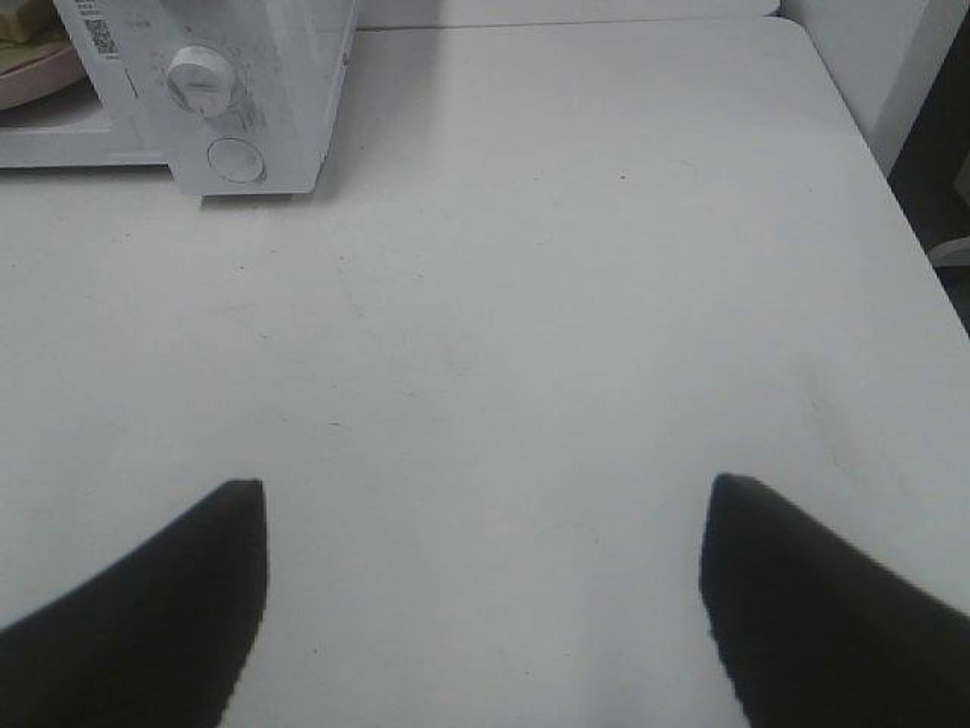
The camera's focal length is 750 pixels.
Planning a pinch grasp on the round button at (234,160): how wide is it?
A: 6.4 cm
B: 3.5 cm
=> B: 3.5 cm
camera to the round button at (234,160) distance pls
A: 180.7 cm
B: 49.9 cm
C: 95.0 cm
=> B: 49.9 cm
